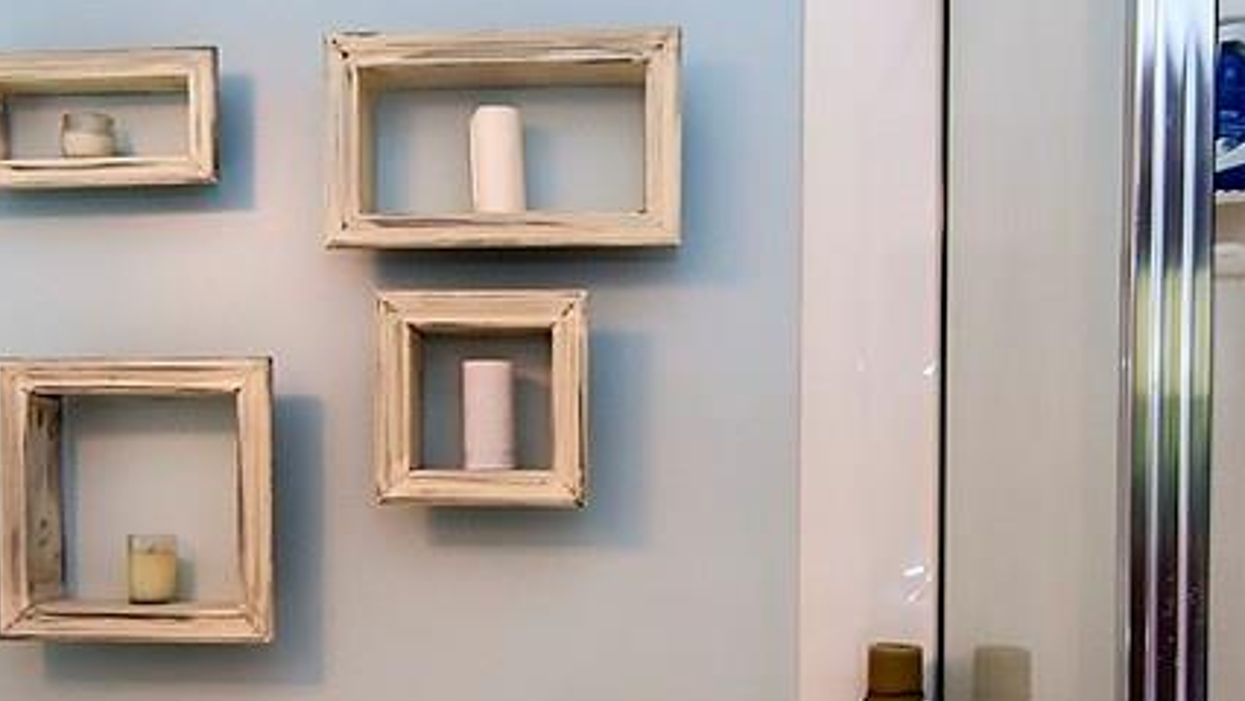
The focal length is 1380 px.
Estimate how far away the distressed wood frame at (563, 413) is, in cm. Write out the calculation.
Opposite edges: (481, 290), (481, 509)
Actual size ≈ 32.1 cm
Size in pixels = 509 - 290 = 219 px
Distance = focal length * actual size / size in pixels = 1380 * 32.1 / 219 = 202.3 cm
